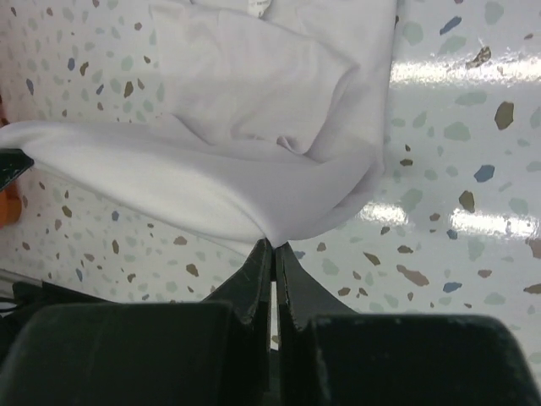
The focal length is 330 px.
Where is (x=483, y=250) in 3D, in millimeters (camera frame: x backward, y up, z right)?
(-280, -36, 175)

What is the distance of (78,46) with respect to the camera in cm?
39.8

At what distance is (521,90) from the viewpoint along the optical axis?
244 millimetres

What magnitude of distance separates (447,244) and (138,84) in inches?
14.33

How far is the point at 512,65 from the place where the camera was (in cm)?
24.3

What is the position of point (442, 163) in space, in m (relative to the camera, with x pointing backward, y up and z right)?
(-0.277, 0.037, 0.138)

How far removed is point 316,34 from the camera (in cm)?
28.7

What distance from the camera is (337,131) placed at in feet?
0.969

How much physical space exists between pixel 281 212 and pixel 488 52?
8.69 inches

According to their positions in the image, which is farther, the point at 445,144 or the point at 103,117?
the point at 103,117

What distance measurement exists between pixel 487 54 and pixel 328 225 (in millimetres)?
187

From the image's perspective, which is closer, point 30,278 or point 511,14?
point 511,14

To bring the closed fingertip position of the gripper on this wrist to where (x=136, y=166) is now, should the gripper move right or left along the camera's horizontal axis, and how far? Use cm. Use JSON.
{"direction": "left", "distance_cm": 7.5}

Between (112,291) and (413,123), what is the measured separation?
45.0cm

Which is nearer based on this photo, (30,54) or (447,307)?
(447,307)

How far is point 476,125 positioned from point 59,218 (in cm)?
53.9

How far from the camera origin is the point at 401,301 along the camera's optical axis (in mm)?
318

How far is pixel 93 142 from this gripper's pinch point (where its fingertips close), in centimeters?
13.5

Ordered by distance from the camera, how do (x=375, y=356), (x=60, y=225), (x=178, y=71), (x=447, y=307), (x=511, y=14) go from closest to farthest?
1. (x=375, y=356)
2. (x=511, y=14)
3. (x=447, y=307)
4. (x=178, y=71)
5. (x=60, y=225)

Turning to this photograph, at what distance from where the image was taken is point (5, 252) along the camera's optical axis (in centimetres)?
56.8

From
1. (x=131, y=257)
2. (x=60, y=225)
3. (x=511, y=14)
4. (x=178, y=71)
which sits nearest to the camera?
(x=511, y=14)

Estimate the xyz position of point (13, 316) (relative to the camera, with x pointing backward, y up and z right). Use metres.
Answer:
(-0.492, -0.162, -0.394)

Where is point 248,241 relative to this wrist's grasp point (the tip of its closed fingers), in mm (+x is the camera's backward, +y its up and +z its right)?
(-1, 3, -11)

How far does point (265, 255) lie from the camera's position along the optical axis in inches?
4.74

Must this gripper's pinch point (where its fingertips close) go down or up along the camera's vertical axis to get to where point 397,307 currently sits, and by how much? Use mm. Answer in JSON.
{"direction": "down", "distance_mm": 78}

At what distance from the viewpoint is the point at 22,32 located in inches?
16.84

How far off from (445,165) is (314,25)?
164mm
